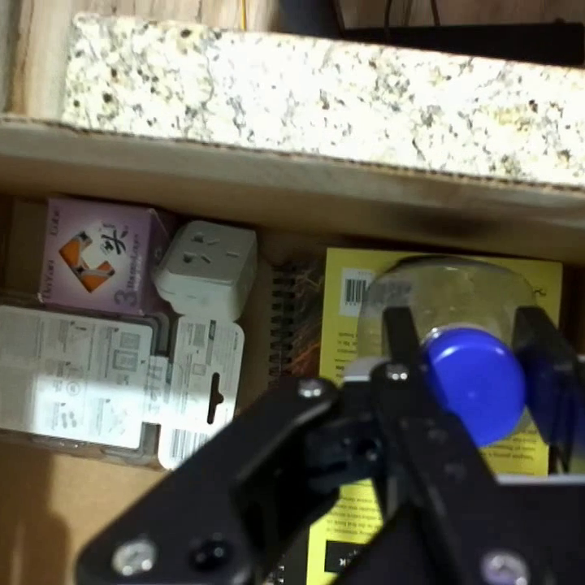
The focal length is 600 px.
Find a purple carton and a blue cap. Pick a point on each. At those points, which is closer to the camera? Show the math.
Purple carton: at (106, 244), depth ~ 34.6 cm
Blue cap: at (474, 366), depth ~ 14.9 cm
Compare the depths: 14.9 < 34.6
Closer: blue cap
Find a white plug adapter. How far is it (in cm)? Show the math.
Pixel: (204, 275)
Edges: (196, 313), (214, 223)
Span in the image = sqrt((214 - 196)**2 + (313 - 223)**2) = 92 px
Real span ~ 5.8 cm
Distance from the camera = focal length * real span / span in the image = 600 * 5.8 / 92 = 37.8 cm
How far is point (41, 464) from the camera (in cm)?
40.3
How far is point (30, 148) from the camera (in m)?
0.184
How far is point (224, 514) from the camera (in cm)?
8.7
